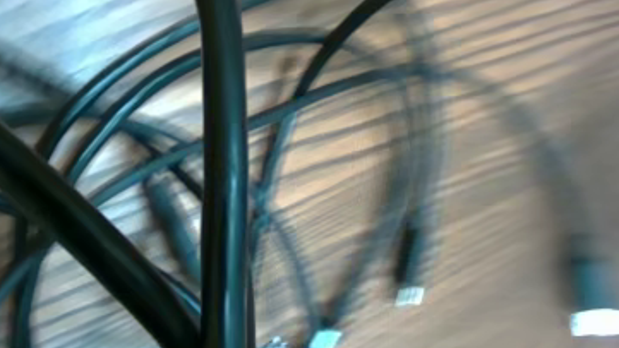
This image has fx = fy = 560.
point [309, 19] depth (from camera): 193 millimeters
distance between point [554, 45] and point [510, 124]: 44 millimeters
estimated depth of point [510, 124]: 245 millimeters
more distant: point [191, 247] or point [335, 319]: point [335, 319]
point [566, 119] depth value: 264 millimeters
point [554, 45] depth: 258 millimeters
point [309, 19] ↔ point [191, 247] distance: 87 millimeters
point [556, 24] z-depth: 258 millimeters
